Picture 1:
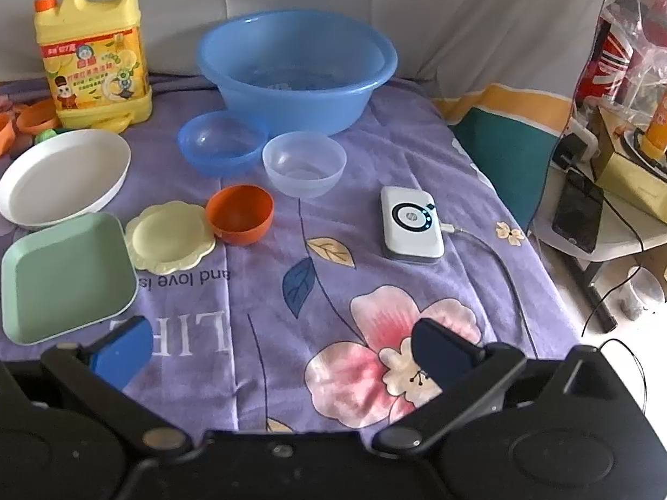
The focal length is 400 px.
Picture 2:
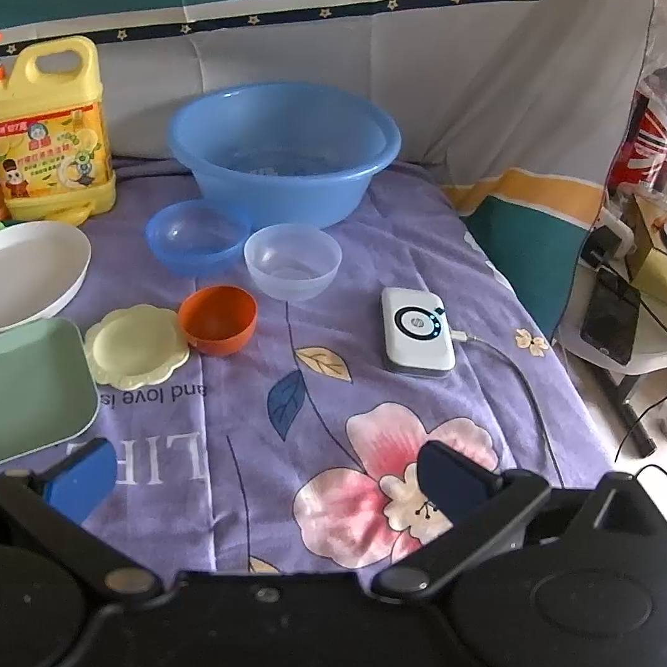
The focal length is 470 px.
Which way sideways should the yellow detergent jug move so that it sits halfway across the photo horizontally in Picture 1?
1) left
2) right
2

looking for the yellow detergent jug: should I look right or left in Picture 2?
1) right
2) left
2

